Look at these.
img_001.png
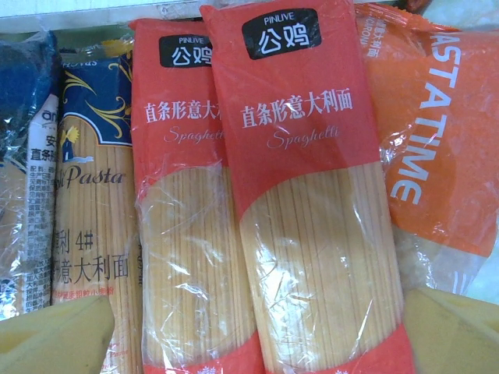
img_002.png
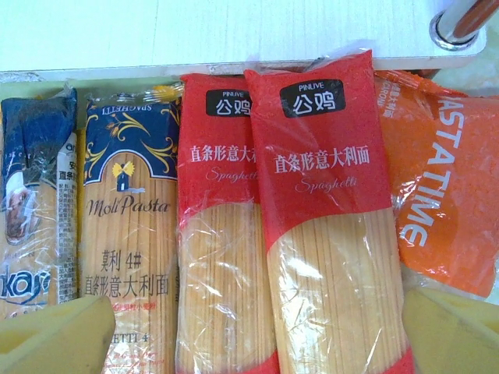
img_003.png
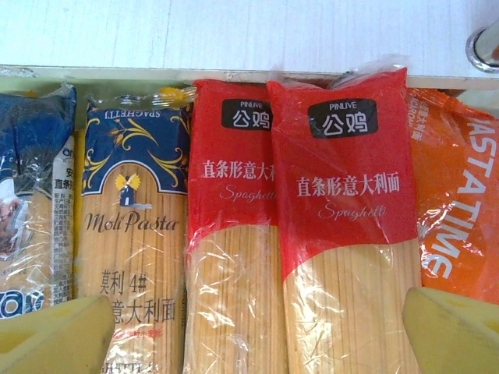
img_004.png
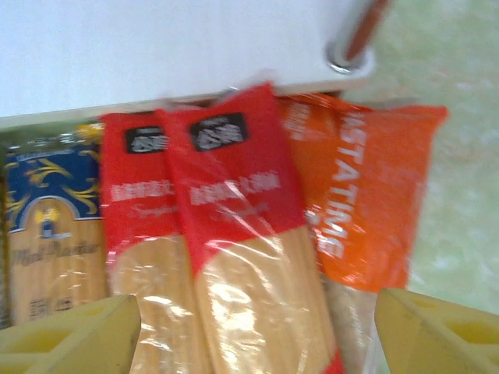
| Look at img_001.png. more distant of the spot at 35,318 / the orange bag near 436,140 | orange bag near 436,140 |
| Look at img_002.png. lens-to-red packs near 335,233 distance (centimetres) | 19.0 |
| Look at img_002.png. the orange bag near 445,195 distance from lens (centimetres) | 19.4 |
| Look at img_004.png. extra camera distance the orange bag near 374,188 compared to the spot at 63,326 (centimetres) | 14.2 |
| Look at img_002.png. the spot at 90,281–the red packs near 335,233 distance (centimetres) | 17.6 |
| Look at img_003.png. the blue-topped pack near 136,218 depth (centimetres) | 19.9 |
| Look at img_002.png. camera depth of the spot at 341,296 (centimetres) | 19.1 |
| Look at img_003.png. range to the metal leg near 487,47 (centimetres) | 18.6 |
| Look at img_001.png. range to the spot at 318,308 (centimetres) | 16.8 |
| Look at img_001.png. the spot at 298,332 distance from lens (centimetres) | 17.0 |
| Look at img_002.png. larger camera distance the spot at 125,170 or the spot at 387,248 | spot at 125,170 |
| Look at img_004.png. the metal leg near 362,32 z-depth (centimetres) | 18.9 |
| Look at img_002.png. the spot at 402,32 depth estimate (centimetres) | 20.8 |
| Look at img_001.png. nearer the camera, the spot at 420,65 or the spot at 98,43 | spot at 420,65 |
